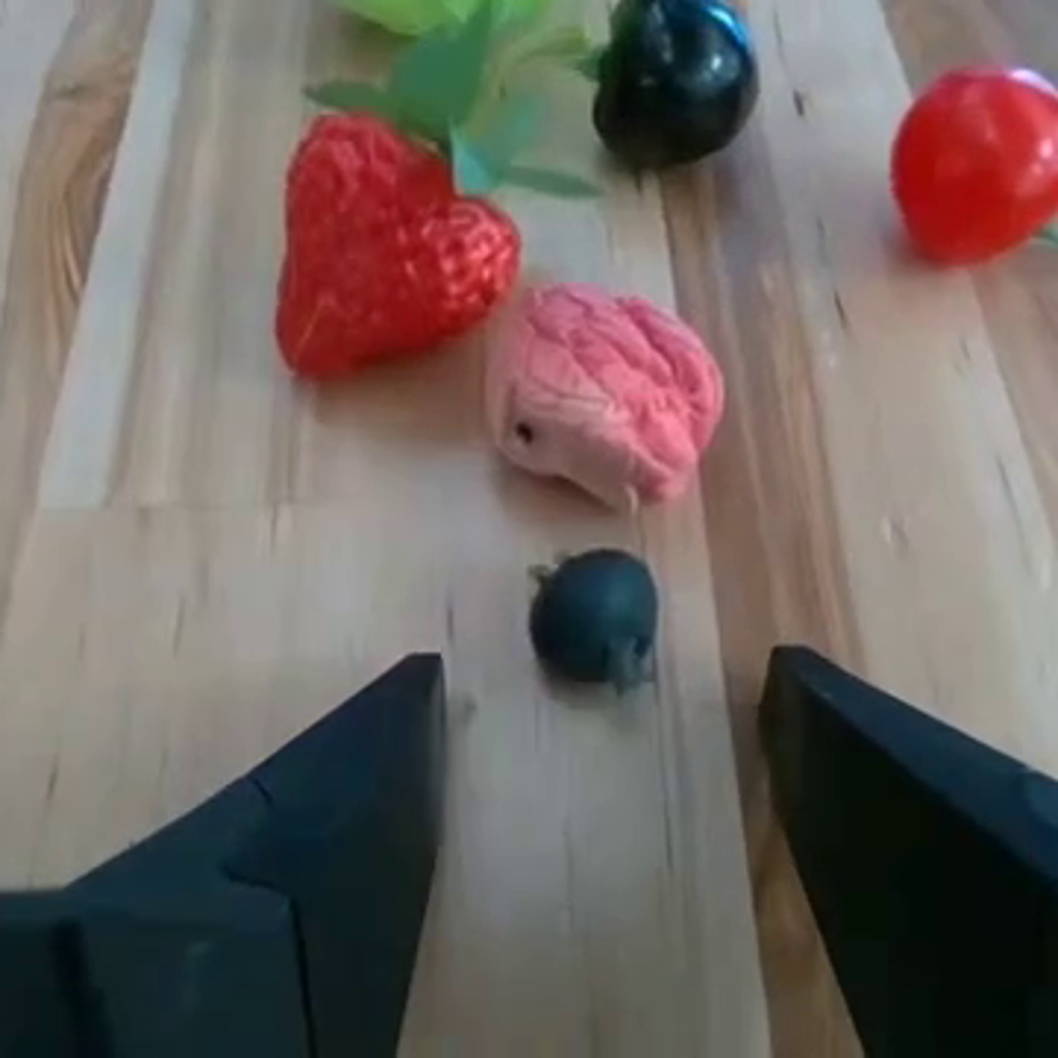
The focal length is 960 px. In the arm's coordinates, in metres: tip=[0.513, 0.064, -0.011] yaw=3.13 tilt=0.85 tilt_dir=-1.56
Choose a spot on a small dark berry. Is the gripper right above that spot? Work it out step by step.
Small dark berry: at (595, 615)
Where the gripper would land: (621, 691)
Error right in the picture ≈ -0.003 m
Error up in the picture ≈ 0.006 m
Picture right, in the arm's axes = (cos(yaw), sin(yaw)) = (cos(3.13), sin(3.13)) = (-1.000, 0.012)
Picture up, in the arm's axes = (-sin(yaw), cos(yaw)) = (-0.012, -1.000)
Move = error right × picture right + error up × picture up = -0.003 × (-1.000, 0.012) + 0.006 × (-0.012, -1.000) = (0.003, -0.006) m
Goal = tip + move = (0.513, 0.064) + (0.003, -0.006) = (0.516, 0.058) m
Length of the move = √(0.003² + (-0.006)²) = 0.007 m
Lined up (within 0.02 m)? 0.007 < 0.02, so yes
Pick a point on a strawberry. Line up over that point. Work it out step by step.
Strawberry: at (386, 242)
Where the gripper would land: (621, 691)
Error right in the picture ≈ -0.027 m
Error up in the picture ≈ 0.049 m
Picture right, in the arm's axes = (cos(yaw), sin(yaw)) = (cos(3.13), sin(3.13)) = (-1.000, 0.012)
Picture up, in the arm's axes = (-sin(yaw), cos(yaw)) = (-0.012, -1.000)
Move = error right × picture right + error up × picture up = -0.027 × (-1.000, 0.012) + 0.049 × (-0.012, -1.000) = (0.026, -0.049) m
Goal = tip + move = (0.513, 0.064) + (0.026, -0.049) = (0.539, 0.015) m
Length of the move = √(0.026² + (-0.049)²) = 0.055 m
Lined up already (within 0.02 m)? 0.055 ≥ 0.02, so no
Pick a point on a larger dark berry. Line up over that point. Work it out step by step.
Larger dark berry: at (674, 72)
Where the gripper would land: (621, 691)
Error right in the picture ≈ 0.010 m
Error up in the picture ≈ 0.087 m
Picture right, in the arm's axes = (cos(yaw), sin(yaw)) = (cos(3.13), sin(3.13)) = (-1.000, 0.012)
Picture up, in the arm's axes = (-sin(yaw), cos(yaw)) = (-0.012, -1.000)
Move = error right × picture right + error up × picture up = 0.010 × (-1.000, 0.012) + 0.087 × (-0.012, -1.000) = (-0.011, -0.087) m
Goal = tip + move = (0.513, 0.064) + (-0.011, -0.087) = (0.502, -0.023) m
Length of the move = √((-0.011)² + (-0.087)²) = 0.088 m
Lined up already (within 0.02 m)? 0.088 ≥ 0.02, so no
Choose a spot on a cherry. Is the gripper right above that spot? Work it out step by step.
Cherry: at (985, 157)
Where the gripper would land: (621, 691)
Error right in the picture ≈ 0.050 m
Error up in the picture ≈ 0.068 m
Picture right, in the arm's axes = (cos(yaw), sin(yaw)) = (cos(3.13), sin(3.13)) = (-1.000, 0.012)
Picture up, in the arm's axes = (-sin(yaw), cos(yaw)) = (-0.012, -1.000)
Move = error right × picture right + error up × picture up = 0.050 × (-1.000, 0.012) + 0.068 × (-0.012, -1.000) = (-0.051, -0.067) m
Goal = tip + move = (0.513, 0.064) + (-0.051, -0.067) = (0.462, -0.003) m
Length of the move = √((-0.051)² + (-0.067)²) = 0.084 m
Lined up (within 0.02 m)? 0.084 ≥ 0.02, so no
